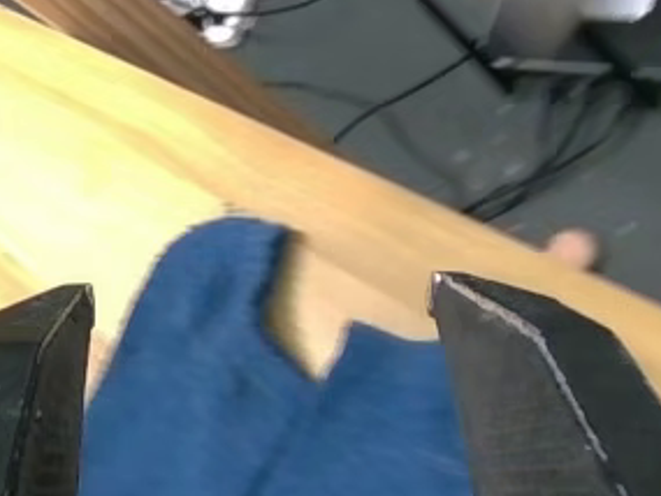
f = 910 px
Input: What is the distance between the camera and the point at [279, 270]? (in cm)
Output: ~32.2 cm
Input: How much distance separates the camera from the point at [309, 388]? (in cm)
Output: ~29.8 cm
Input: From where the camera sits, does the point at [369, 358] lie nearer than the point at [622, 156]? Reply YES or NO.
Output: YES
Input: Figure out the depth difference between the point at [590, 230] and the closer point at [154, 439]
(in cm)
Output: ~65.4 cm
